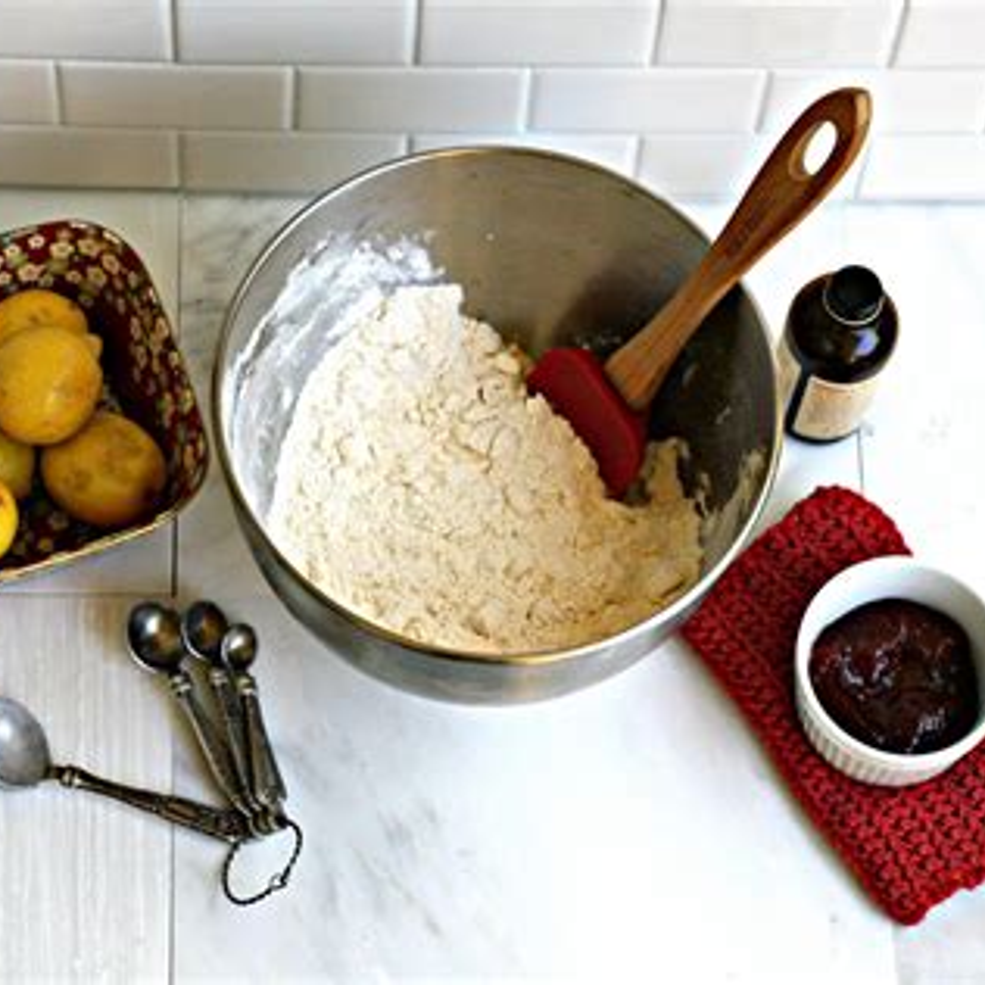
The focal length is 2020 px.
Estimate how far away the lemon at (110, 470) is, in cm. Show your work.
Opposite edges: (57, 506), (154, 439)
True span across the line of sight ≈ 6.4 cm
Span in the image = √((154 - 57)² + (506 - 439)²) = 118 px
Depth = focal length × true span / span in the image = 2020 × 6.4 / 118 = 109.6 cm
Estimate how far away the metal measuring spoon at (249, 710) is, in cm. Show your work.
Opposite edges: (233, 621), (270, 822)
True span across the line of sight ≈ 11.1 cm
Span in the image = √((270 - 233)² + (822 - 621)²) = 204 px
Depth = focal length × true span / span in the image = 2020 × 11.1 / 204 = 109.9 cm
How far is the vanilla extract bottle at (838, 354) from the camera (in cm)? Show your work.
Opposite edges: (858, 264), (812, 443)
True span across the line of sight ≈ 10.4 cm
Span in the image = √((858 - 812)² + (443 - 264)²) = 185 px
Depth = focal length × true span / span in the image = 2020 × 10.4 / 185 = 113.6 cm
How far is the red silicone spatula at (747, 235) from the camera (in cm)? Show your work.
Opposite edges: (865, 89), (600, 476)
True span across the line of sight ≈ 24.9 cm
Span in the image = √((865 - 600)² + (476 - 89)²) = 469 px
Depth = focal length × true span / span in the image = 2020 × 24.9 / 469 = 107.2 cm
